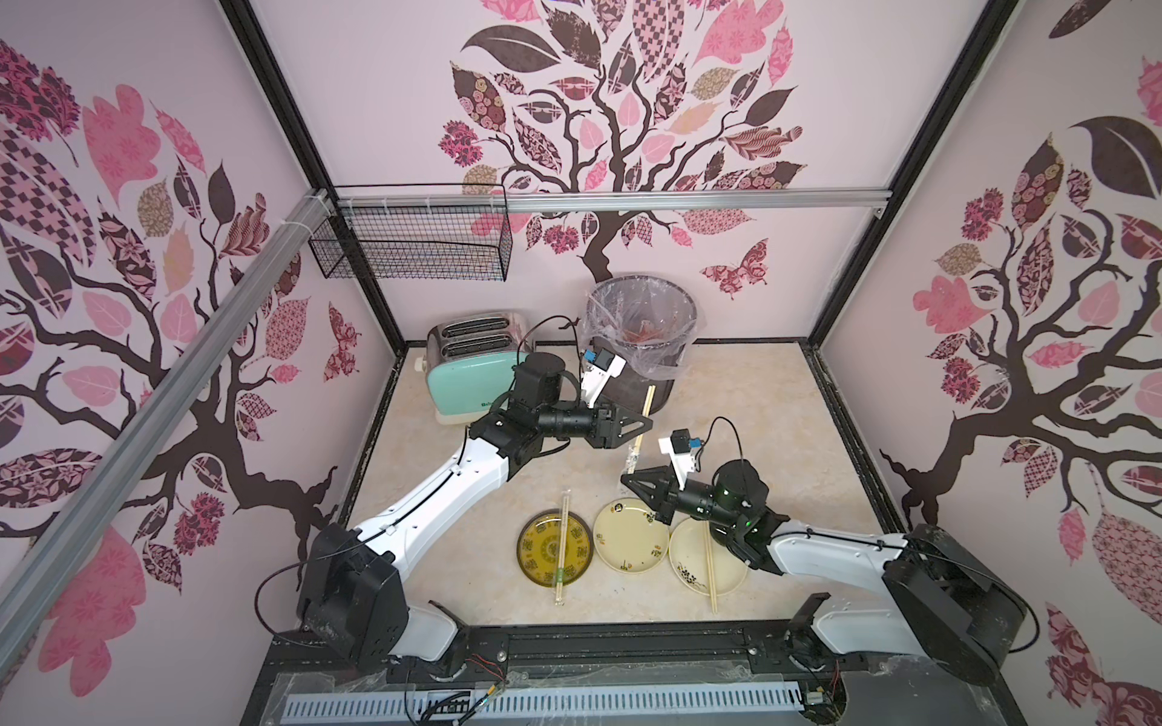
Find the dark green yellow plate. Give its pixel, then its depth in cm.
(539, 539), 88.3 cm
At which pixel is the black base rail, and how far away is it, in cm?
(609, 648), 76.6 cm
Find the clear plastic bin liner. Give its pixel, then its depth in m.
(650, 320), 1.070 m
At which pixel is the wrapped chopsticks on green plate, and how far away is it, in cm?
(564, 521), 88.3 cm
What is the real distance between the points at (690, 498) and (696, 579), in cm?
22.9
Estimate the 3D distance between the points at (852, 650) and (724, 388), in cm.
64.4
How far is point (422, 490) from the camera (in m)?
0.486
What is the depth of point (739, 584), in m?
0.815
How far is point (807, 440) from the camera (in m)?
1.041
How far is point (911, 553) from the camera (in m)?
0.486
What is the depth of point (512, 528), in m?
0.901
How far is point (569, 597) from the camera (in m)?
0.816
